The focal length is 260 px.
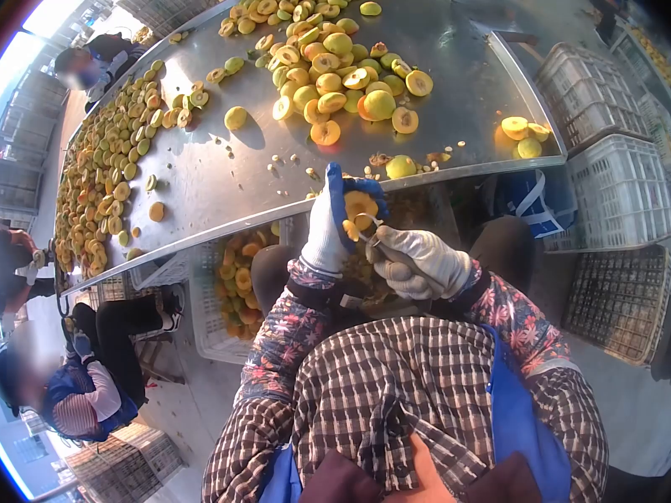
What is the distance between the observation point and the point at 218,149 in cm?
58.7

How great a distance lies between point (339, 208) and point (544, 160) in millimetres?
461

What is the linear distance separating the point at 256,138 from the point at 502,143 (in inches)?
22.62

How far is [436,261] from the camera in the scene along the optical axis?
29.1cm

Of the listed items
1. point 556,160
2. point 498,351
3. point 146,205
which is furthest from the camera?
point 146,205

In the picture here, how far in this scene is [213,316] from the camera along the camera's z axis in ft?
2.702

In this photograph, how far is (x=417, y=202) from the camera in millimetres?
732

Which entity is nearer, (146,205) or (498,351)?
(498,351)

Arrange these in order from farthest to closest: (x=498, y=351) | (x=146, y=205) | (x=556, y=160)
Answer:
(x=146, y=205) > (x=556, y=160) > (x=498, y=351)

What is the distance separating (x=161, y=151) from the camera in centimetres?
64.4

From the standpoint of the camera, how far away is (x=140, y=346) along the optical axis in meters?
1.165

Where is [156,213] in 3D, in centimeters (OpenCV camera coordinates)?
(-51.8, -11.6, 60.9)

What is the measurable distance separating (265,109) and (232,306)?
2.093ft

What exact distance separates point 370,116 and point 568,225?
0.644 metres

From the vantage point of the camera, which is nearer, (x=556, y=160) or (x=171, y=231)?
(x=556, y=160)

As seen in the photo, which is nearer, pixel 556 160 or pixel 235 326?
pixel 556 160

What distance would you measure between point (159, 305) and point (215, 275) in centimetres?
51.0

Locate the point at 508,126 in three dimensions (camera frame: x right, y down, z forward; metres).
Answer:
(0.375, -0.279, 0.419)

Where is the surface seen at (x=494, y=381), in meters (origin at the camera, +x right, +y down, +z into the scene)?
(0.155, 0.125, 0.191)

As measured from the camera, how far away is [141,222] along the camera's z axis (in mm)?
644

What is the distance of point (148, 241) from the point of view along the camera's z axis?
634 millimetres

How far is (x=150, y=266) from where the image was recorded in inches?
35.28

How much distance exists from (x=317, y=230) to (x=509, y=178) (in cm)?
63.9
